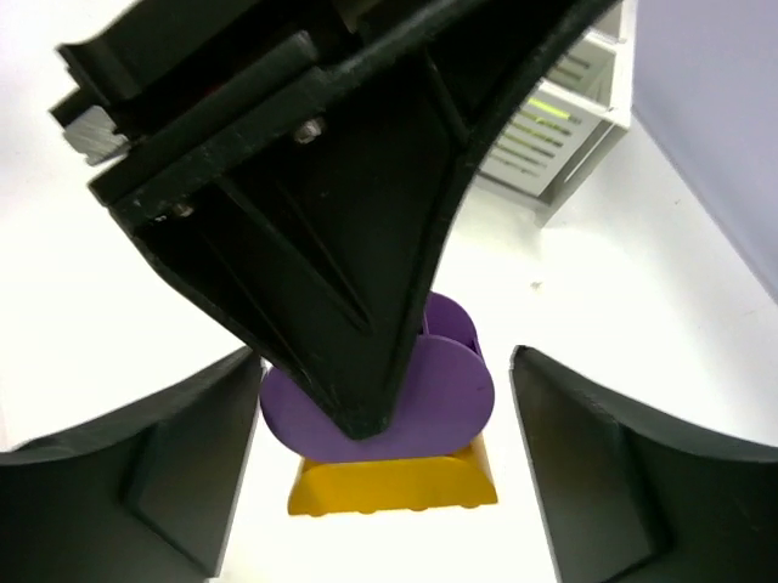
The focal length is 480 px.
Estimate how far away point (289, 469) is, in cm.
30.8
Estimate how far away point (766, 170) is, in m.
0.488
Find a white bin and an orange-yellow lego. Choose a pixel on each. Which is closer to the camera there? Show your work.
White bin: pixel (571, 120), depth ≈ 36.1 cm
Orange-yellow lego: pixel (395, 480), depth ≈ 13.7 cm
Depths: 13.7 < 36.1
Answer: orange-yellow lego
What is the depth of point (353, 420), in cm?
12.3
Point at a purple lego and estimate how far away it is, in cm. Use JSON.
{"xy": [427, 389], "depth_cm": 12.7}
